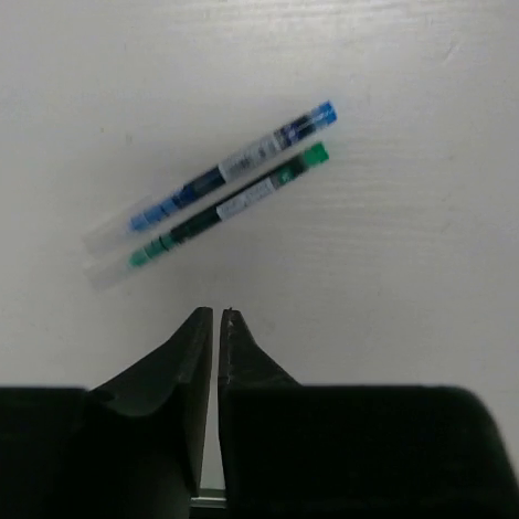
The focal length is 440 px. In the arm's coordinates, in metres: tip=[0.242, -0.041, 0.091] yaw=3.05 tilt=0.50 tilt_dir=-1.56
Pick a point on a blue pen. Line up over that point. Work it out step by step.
Blue pen: at (242, 162)
Going straight down, the gripper lands at: (232, 241)
Offset right in the picture ≈ 0.005 m
Offset up in the picture ≈ 0.042 m
Picture right, in the arm's axes = (cos(yaw), sin(yaw)) = (cos(3.05), sin(3.05)) = (-0.996, 0.091)
Picture up, in the arm's axes = (-sin(yaw), cos(yaw)) = (-0.091, -0.996)
Move = offset right × picture right + offset up × picture up = 0.005 × (-0.996, 0.091) + 0.042 × (-0.091, -0.996) = (-0.009, -0.041) m
Goal = tip + move = (0.242, -0.041) + (-0.009, -0.041) = (0.233, -0.082) m
Distance to move = √((-0.009)² + (-0.041)²) = 0.042 m
Already lined up (within 0.02 m)? 0.042 ≥ 0.02, so no
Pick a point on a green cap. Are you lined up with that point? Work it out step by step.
Green cap: at (315, 155)
Going straight down, the gripper lands at: (232, 241)
Offset right in the picture ≈ 0.039 m
Offset up in the picture ≈ 0.045 m
Picture right, in the arm's axes = (cos(yaw), sin(yaw)) = (cos(3.05), sin(3.05)) = (-0.996, 0.091)
Picture up, in the arm's axes = (-sin(yaw), cos(yaw)) = (-0.091, -0.996)
Move = offset right × picture right + offset up × picture up = 0.039 × (-0.996, 0.091) + 0.045 × (-0.091, -0.996) = (-0.043, -0.041) m
Goal = tip + move = (0.242, -0.041) + (-0.043, -0.041) = (0.199, -0.082) m
Distance to move = √((-0.043)² + (-0.041)²) = 0.059 m
Lined up (within 0.02 m)? 0.059 ≥ 0.02, so no
